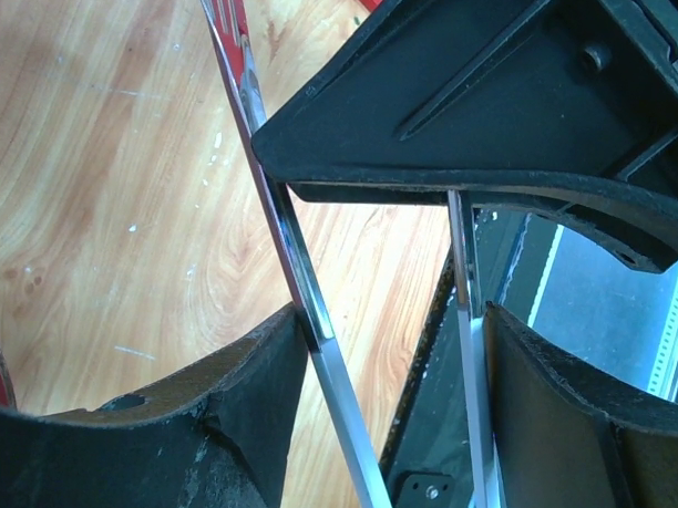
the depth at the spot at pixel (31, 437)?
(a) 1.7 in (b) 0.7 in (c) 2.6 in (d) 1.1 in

a

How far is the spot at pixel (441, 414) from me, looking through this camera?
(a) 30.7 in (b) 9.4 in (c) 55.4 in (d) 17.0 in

d

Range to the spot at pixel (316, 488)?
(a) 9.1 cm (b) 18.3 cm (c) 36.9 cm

c

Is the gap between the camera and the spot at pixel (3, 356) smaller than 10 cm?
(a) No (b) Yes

a

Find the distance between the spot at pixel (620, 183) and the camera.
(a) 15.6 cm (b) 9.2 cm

b

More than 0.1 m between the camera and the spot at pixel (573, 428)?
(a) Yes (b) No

b

